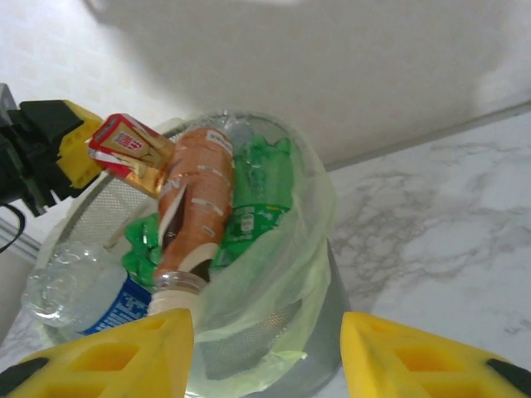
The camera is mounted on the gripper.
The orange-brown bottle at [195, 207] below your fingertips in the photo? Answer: no
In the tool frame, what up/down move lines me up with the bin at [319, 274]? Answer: 8.3 centimeters down
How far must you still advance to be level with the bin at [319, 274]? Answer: about 13.5 centimeters
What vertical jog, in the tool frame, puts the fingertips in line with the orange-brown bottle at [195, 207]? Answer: 2.8 centimeters down
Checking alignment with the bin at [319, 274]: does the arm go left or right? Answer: right
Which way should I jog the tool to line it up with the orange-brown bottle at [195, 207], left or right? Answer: left
